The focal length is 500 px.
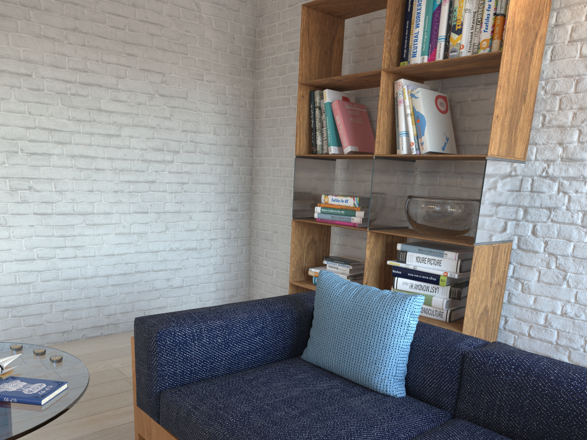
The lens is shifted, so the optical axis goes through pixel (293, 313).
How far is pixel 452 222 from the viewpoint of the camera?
2.50 m

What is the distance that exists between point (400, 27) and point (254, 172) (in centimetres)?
185

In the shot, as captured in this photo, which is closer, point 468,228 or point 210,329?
point 210,329

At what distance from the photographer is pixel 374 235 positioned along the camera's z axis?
9.31 ft

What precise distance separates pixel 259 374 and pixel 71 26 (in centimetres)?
259

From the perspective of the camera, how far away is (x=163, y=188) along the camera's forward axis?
371cm

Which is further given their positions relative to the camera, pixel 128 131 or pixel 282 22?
pixel 282 22

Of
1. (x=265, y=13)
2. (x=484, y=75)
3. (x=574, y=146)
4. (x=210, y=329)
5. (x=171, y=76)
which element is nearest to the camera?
(x=210, y=329)

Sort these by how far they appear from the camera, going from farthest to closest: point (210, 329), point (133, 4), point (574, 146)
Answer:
point (133, 4)
point (574, 146)
point (210, 329)

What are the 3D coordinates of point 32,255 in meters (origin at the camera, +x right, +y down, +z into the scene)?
(-1.69, -0.37, 3.24)

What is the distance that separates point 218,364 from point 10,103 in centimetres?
220

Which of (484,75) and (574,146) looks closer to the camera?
(574,146)

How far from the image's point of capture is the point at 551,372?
1.59m

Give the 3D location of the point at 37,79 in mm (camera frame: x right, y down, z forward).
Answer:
(-1552, -1415, 3031)

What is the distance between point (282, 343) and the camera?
7.38ft

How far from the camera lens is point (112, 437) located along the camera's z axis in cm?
230

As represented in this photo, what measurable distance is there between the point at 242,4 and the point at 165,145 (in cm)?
124

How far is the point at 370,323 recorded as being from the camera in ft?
6.22

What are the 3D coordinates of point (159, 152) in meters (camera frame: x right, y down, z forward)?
(-0.98, -1.17, 3.63)

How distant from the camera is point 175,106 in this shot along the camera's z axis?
3.62 meters

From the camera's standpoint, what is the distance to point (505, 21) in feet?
7.13

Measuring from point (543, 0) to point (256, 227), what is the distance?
2.59 metres

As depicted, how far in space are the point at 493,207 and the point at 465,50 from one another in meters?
0.74
